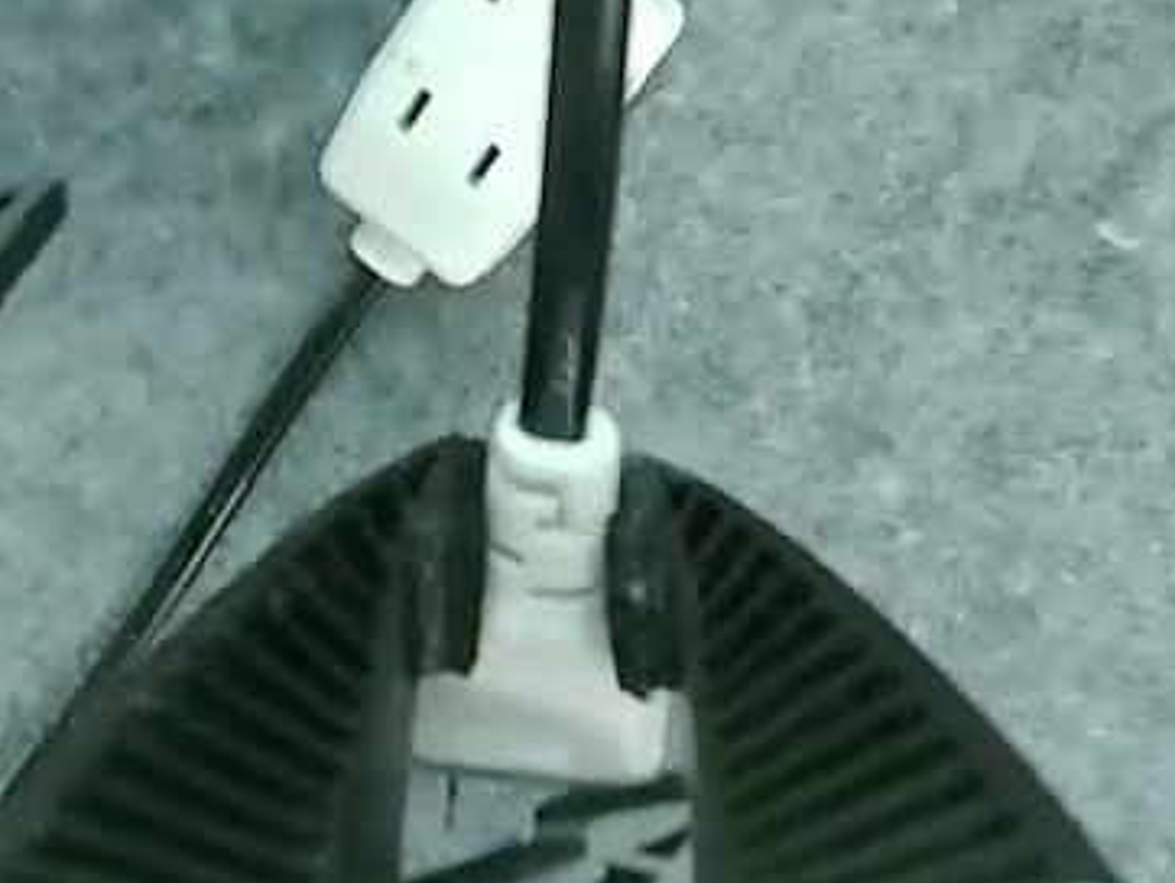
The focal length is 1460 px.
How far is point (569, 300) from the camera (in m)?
0.124
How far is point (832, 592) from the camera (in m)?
0.110
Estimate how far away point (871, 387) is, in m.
0.211
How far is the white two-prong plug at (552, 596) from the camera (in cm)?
13.4
